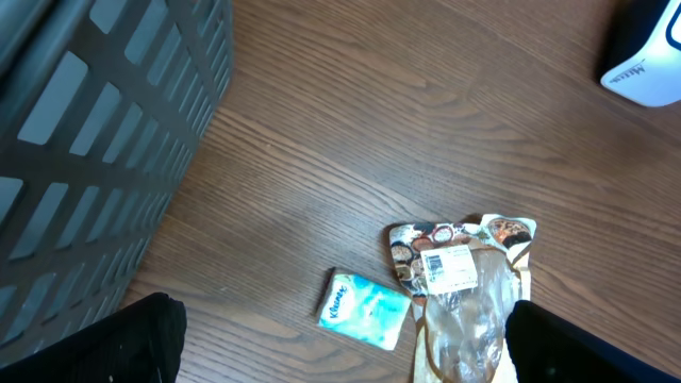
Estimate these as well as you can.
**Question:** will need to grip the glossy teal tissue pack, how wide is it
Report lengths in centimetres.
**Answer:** around 5.2 cm

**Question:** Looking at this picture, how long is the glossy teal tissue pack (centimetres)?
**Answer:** around 7.5 cm

